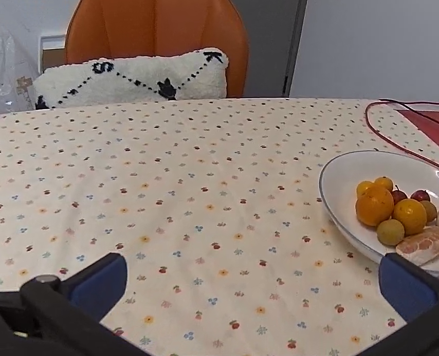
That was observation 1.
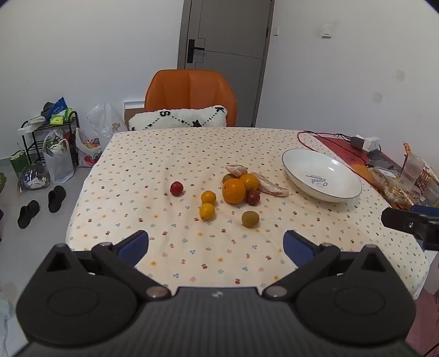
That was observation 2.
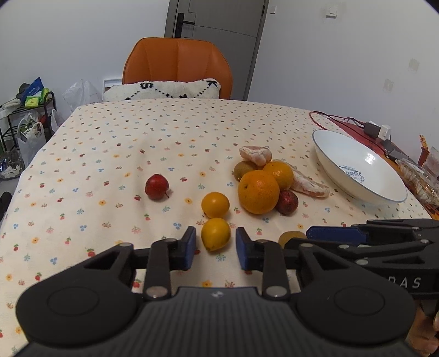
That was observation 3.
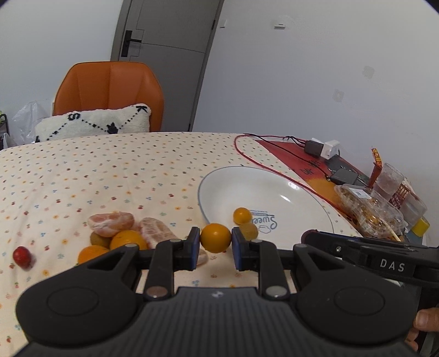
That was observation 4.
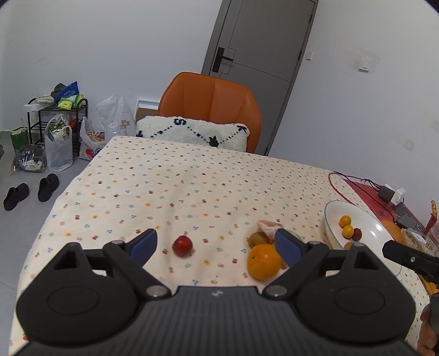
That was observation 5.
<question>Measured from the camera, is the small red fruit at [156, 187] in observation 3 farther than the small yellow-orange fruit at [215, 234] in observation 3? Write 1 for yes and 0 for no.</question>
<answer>1</answer>
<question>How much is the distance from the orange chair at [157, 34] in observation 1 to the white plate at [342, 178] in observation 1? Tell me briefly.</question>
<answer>approx 0.732 m</answer>
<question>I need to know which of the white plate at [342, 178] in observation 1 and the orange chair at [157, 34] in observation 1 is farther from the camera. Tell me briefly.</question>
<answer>Probably the orange chair.</answer>
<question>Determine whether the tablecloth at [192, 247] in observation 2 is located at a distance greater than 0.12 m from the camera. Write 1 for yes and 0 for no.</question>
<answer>1</answer>
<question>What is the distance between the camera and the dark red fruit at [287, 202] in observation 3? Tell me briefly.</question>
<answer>It's roughly 0.201 m from the lens.</answer>
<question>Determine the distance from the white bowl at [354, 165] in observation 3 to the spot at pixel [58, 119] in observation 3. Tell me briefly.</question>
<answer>Around 1.901 m, point to point.</answer>
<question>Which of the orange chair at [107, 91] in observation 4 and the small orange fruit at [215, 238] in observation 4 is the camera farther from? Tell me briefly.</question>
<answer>The orange chair is farther.</answer>
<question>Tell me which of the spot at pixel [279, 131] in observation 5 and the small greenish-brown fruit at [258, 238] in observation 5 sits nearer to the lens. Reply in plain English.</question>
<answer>The small greenish-brown fruit at [258, 238] in observation 5, by the look of it.</answer>
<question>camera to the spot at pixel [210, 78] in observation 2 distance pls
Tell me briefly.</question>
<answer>Maybe 0.984 m.</answer>
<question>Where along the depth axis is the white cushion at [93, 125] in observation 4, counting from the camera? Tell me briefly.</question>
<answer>Its depth is about 0.618 m.</answer>
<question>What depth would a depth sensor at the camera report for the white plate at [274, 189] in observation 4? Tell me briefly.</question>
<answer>It's about 0.351 m away.</answer>
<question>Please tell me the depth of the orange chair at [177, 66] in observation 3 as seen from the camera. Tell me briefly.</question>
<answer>I'd estimate 0.789 m.</answer>
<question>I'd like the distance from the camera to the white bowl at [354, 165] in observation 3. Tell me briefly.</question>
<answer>Looks like 0.332 m.</answer>
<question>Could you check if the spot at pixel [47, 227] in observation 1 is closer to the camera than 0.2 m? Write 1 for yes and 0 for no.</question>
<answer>0</answer>
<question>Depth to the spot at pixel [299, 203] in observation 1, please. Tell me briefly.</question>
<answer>About 0.411 m.</answer>
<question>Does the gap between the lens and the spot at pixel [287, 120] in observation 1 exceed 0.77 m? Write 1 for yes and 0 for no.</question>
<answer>0</answer>
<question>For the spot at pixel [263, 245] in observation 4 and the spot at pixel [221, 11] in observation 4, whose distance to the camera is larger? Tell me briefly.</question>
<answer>The spot at pixel [221, 11] in observation 4 lies farther out.</answer>
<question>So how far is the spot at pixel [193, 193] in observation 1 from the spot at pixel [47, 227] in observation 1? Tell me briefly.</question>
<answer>Close to 0.158 m.</answer>
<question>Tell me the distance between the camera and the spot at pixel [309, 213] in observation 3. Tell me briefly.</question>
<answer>Its depth is about 0.215 m.</answer>
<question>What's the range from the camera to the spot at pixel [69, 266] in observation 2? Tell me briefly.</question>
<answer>Its depth is about 0.064 m.</answer>
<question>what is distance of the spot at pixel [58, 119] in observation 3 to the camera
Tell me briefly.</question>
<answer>Roughly 1.248 m.</answer>
